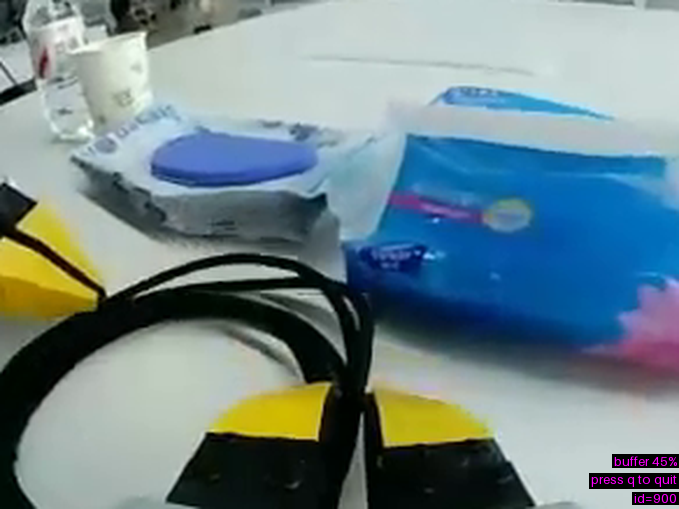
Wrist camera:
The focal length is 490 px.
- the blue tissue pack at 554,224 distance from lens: 14.7 centimetres
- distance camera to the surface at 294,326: 17.1 centimetres
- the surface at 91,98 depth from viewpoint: 35.3 centimetres
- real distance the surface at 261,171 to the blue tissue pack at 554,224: 15.9 centimetres
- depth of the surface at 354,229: 17.6 centimetres
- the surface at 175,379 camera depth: 16.2 centimetres
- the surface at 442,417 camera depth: 9.7 centimetres
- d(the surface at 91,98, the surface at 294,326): 29.9 centimetres
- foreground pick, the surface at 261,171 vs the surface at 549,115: the surface at 549,115
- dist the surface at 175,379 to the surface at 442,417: 10.1 centimetres
